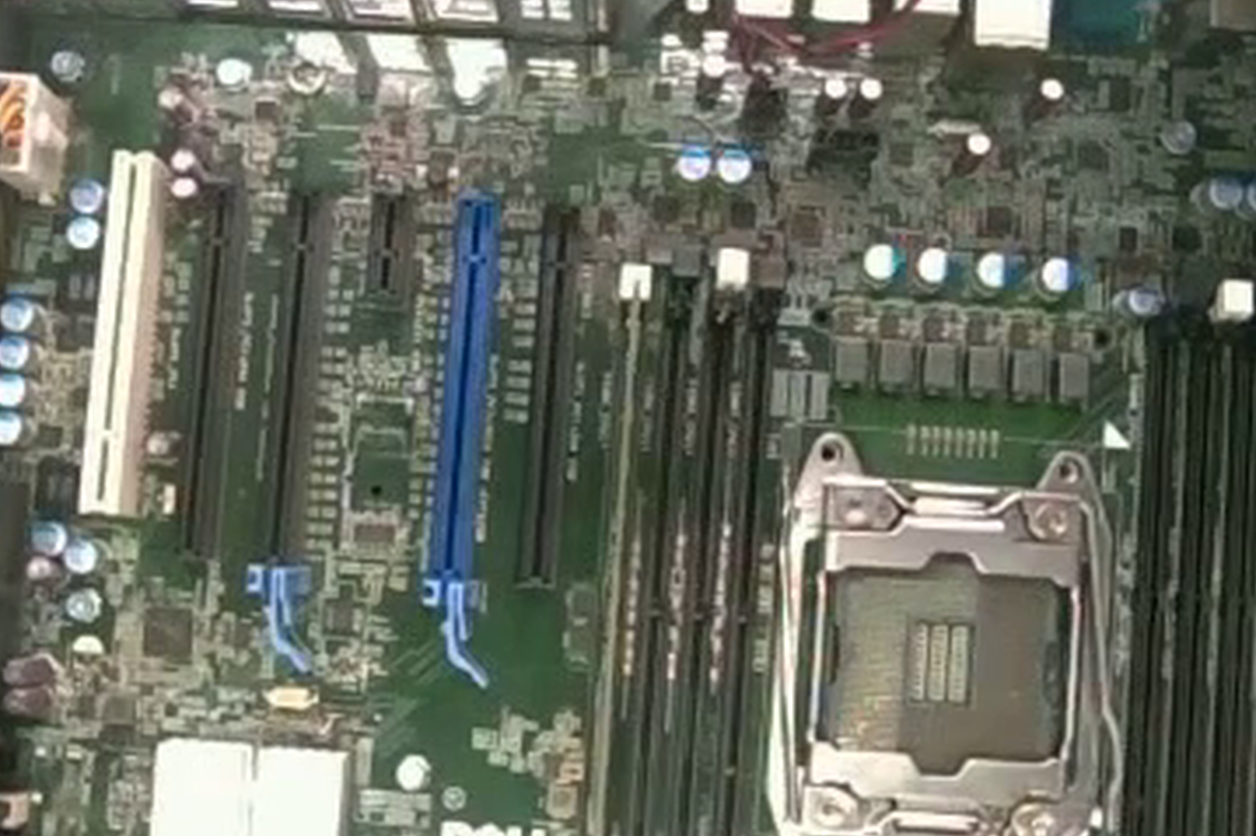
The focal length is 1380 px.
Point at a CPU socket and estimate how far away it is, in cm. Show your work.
Pixel: (942, 641)
Edges: (779, 653), (1107, 676)
Size in pixels = sqrt((1107 - 779)^2 + (676 - 653)^2) = 329 px
Physical size: about 7.6 cm
Depth = focal length * physical size / size in pixels = 1380 * 7.6 / 329 = 31.9 cm
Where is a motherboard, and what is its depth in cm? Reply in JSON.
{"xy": [715, 501], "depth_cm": 32.5}
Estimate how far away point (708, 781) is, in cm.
31.9
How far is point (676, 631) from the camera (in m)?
0.323
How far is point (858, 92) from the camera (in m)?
0.321
